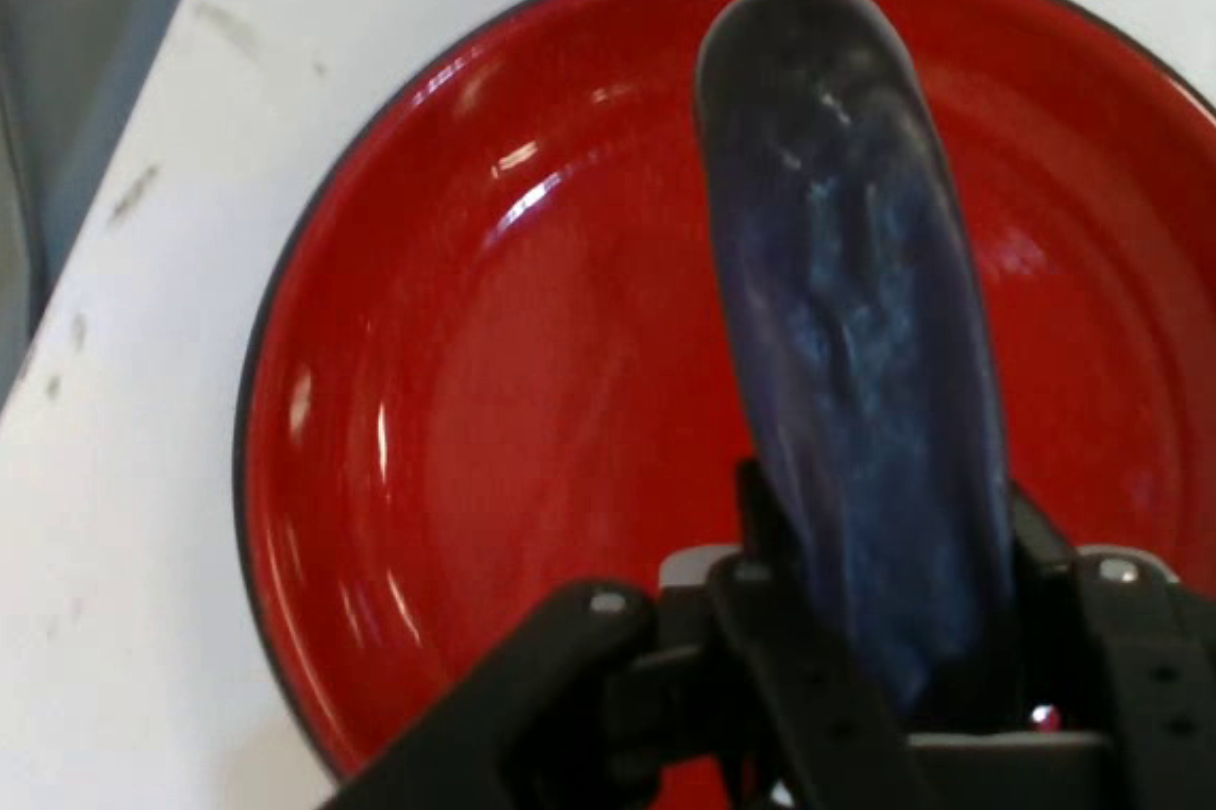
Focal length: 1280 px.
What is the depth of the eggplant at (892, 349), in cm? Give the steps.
Real size ≈ 3.1 cm
Opposite edges: (737, 381), (990, 330)
Size in the image = sqrt((990 - 737)^2 + (381 - 330)^2) = 258 px
Depth = focal length * real size / size in the image = 1280 * 3.1 / 258 = 15.4 cm
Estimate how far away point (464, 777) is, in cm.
10.4
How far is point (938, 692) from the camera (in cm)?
14.8
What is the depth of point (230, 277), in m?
0.337
